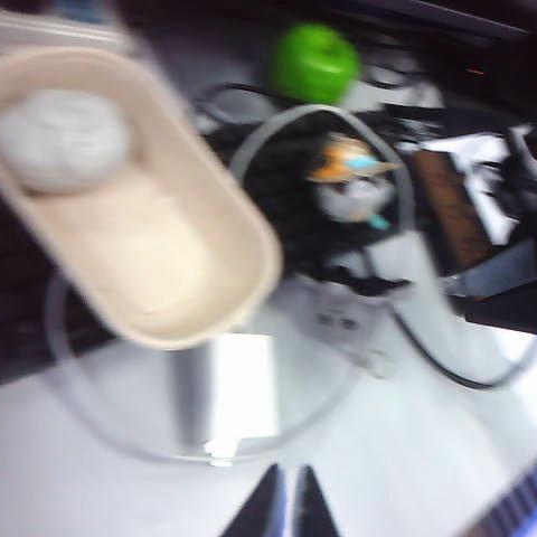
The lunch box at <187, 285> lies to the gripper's left.
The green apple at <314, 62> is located 44.1 centimetres from the end effector's fingertips.
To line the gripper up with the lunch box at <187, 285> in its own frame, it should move 9.4 centimetres to the left and 9.2 centimetres down.
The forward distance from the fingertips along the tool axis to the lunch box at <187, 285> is 22.1 centimetres.
